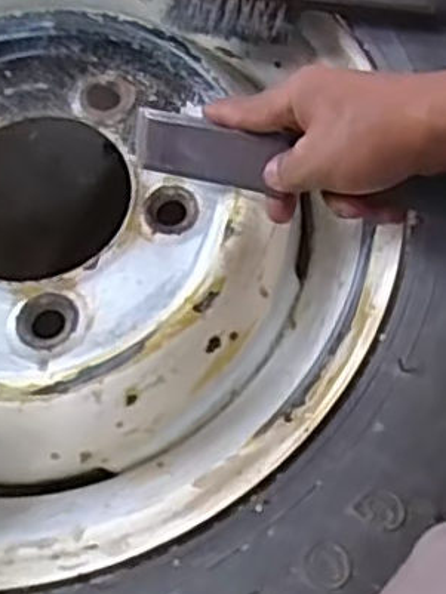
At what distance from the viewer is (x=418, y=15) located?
0.52m

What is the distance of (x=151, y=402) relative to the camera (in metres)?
0.49

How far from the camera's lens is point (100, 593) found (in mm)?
426

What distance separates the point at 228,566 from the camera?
1.376 ft

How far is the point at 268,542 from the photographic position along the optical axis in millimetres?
422

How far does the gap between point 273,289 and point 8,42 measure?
0.24 meters

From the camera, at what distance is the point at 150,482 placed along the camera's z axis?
49.7cm

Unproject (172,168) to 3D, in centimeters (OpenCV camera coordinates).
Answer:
(-3.0, -7.9, 52.9)

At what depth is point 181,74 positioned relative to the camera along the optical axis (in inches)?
22.04

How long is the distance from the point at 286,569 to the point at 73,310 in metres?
0.19

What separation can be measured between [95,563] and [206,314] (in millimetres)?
136

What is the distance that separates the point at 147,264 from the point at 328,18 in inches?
7.86

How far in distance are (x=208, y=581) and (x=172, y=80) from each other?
306 mm

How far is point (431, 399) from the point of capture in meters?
0.44

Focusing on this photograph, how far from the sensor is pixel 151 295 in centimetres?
51.8

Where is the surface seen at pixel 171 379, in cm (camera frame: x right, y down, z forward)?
(-2.7, 4.3, 49.2)

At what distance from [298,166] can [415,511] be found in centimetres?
17.2

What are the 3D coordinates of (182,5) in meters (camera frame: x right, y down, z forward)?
(-0.027, -0.197, 0.575)
